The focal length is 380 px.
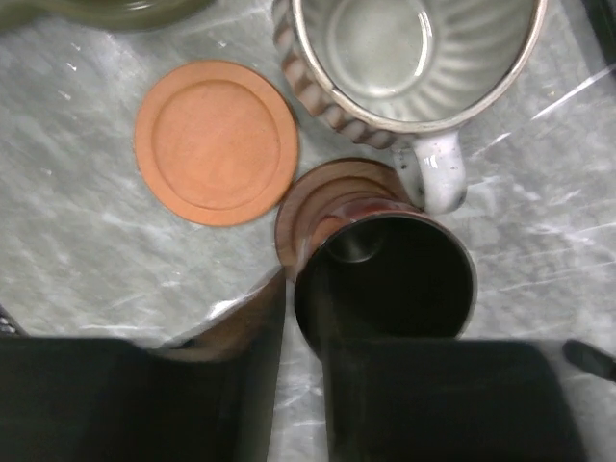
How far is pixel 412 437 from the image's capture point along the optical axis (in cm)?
4.3

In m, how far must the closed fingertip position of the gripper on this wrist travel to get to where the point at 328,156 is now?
0.09

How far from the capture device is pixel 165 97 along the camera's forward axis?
0.20m

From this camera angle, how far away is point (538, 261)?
235mm

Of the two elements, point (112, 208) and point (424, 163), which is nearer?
point (424, 163)

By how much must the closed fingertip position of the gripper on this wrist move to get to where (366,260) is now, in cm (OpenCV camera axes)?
(3.3, -0.1, 5.8)

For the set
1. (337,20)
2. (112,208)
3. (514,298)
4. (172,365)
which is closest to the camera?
(172,365)

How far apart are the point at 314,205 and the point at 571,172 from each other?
154 mm

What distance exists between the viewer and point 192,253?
22.8 centimetres

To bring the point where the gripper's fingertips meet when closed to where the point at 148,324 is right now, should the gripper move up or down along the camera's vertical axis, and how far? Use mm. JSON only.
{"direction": "down", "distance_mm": 42}

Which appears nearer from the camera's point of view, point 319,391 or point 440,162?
point 440,162

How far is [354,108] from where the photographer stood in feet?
0.43

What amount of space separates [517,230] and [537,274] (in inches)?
1.32

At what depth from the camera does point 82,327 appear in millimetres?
238

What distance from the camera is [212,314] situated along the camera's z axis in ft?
0.32

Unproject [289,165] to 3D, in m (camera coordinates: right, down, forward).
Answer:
(-0.015, -0.036, 0.211)

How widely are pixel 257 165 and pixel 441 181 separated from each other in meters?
0.11

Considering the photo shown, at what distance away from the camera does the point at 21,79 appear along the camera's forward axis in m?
0.20

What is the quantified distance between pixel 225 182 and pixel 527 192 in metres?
0.18

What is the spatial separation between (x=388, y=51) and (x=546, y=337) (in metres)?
0.21

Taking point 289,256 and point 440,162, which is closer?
point 440,162

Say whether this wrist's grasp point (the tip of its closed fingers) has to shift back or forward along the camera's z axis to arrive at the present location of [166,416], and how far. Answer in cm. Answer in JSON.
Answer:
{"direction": "back", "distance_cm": 9.5}

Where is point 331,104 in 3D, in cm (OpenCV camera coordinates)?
(0.6, -4.5, 13.6)

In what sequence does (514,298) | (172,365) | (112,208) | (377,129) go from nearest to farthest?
(172,365) < (377,129) < (112,208) < (514,298)

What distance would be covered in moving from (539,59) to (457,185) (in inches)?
4.78

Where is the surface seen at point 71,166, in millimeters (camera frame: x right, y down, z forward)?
(-139, -35, 214)

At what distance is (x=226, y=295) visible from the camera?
235mm
